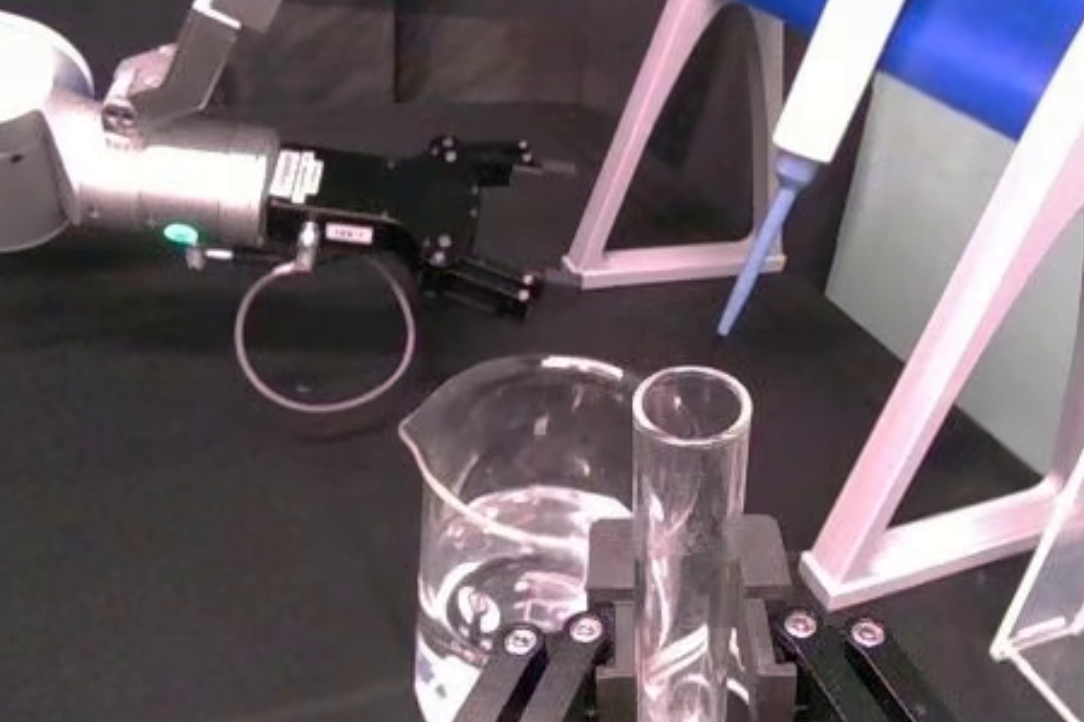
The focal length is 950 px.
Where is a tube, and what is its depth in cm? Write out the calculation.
Pixel: (691, 409)
Endpoints: (636, 554), (735, 554)
Apparent size = 735 − 636 = 99 px
Real size ≈ 1.5 cm
Depth = focal length × real size / apparent size = 950 × 1.5 / 99 = 14.4 cm
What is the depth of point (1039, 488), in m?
0.48
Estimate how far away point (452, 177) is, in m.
0.47
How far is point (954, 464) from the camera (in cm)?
51.9
